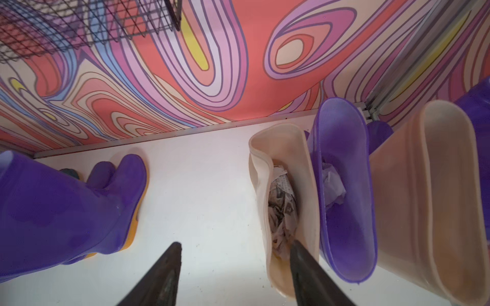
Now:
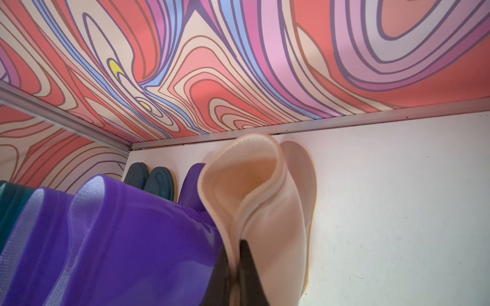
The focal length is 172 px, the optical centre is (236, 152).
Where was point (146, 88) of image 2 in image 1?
[50, 101]
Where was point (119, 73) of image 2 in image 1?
[21, 89]
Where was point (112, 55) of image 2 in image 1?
[14, 75]
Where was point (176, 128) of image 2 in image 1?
[84, 136]
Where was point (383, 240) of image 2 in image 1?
[215, 193]
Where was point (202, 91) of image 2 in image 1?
[103, 106]
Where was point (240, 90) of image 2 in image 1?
[133, 107]
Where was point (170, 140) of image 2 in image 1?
[79, 147]
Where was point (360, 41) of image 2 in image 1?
[192, 85]
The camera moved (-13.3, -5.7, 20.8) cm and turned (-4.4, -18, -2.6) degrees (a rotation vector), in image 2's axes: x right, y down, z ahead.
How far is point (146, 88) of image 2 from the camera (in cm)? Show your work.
Match in image 1: (50, 101)
Lens distortion: small
With the camera's turn undone = (50, 101) rotated by (4.4, 18, 2.6) degrees = (139, 94)
Parallax in x = 139 − 146 = -7 px, too small to triangulate
Depth by eye ≈ 36.8 cm
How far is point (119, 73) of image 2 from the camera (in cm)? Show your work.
Match in image 1: (21, 89)
Lens distortion: small, but non-square pixels can throw off triangulation
Depth by eye ≈ 34.1 cm
